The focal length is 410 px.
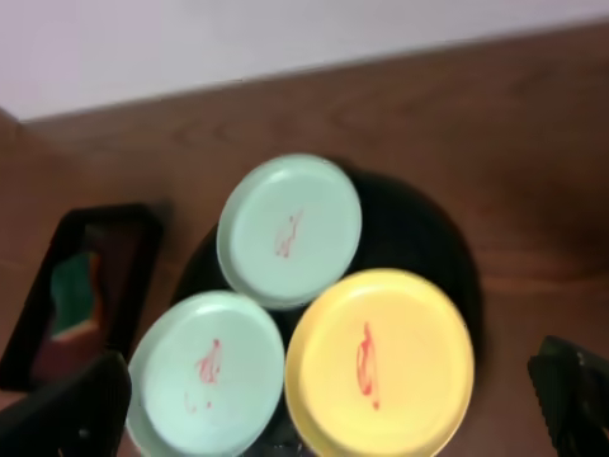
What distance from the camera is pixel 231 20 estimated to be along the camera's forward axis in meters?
0.577

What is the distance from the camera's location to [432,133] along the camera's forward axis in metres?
0.498

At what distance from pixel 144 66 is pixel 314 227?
1.469 feet

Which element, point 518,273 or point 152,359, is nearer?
point 518,273

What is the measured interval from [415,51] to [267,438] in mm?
516

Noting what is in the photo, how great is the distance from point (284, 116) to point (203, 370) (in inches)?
14.53

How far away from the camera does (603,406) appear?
71mm

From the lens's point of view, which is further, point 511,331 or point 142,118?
point 142,118

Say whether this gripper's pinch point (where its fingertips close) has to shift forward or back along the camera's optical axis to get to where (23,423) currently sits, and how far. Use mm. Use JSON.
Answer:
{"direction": "back", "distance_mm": 29}

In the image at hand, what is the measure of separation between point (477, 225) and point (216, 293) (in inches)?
12.00

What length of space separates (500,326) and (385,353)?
0.111m

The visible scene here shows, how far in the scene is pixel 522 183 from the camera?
1.401 feet

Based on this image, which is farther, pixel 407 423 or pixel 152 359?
pixel 152 359

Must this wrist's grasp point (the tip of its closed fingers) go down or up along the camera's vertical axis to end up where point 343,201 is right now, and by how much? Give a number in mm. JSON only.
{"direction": "up", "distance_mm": 66}

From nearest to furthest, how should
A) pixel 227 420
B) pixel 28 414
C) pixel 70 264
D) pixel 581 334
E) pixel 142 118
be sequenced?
1. pixel 28 414
2. pixel 581 334
3. pixel 227 420
4. pixel 70 264
5. pixel 142 118

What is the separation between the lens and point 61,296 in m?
0.600

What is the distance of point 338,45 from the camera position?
0.578m

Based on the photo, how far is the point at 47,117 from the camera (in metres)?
0.916

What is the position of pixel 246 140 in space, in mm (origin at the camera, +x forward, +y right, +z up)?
(626, -86, 133)

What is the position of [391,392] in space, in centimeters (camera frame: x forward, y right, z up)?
(37.8, 8.1, -15.2)

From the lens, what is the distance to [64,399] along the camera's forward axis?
75 millimetres

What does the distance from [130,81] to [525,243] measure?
0.698m

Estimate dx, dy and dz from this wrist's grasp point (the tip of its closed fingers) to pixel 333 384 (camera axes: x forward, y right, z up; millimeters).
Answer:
(312, 25, -119)

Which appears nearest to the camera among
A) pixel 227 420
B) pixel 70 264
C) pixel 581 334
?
pixel 581 334

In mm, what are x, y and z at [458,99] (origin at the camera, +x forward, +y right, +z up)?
(504, 193, 161)

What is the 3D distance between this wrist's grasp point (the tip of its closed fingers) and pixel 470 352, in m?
0.296

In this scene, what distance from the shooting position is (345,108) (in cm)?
57.3
